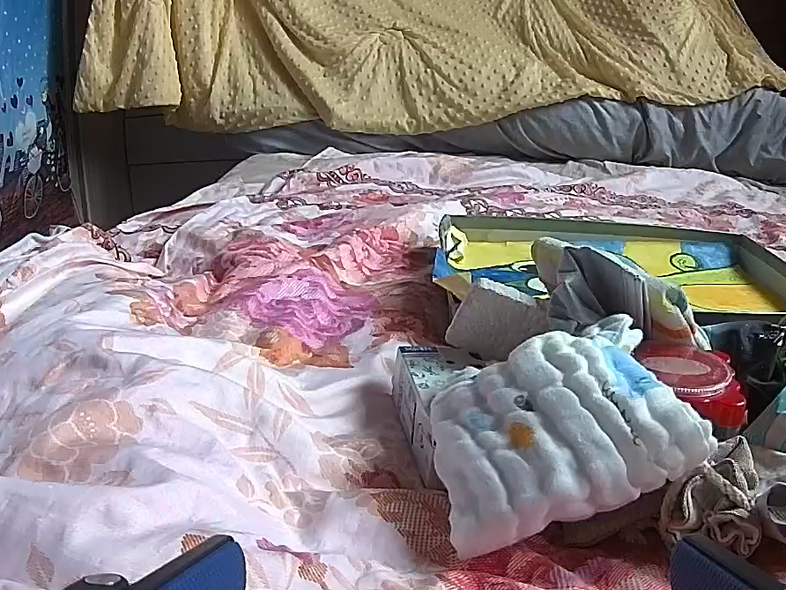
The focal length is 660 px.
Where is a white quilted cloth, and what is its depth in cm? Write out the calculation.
Position in the image: (566, 428)
Edge pixels: (434, 471), (669, 391)
Apparent size = sqrt((669 - 434)^2 + (471 - 391)^2) = 248 px
Actual size: about 11.2 cm
Distance from the camera = focal length * actual size / apparent size = 660 * 11.2 / 248 = 29.8 cm
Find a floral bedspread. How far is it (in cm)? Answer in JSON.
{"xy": [99, 410], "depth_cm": 27.4}
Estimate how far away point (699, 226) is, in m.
0.884
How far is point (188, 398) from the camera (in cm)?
31.4
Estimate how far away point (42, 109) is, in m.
1.087
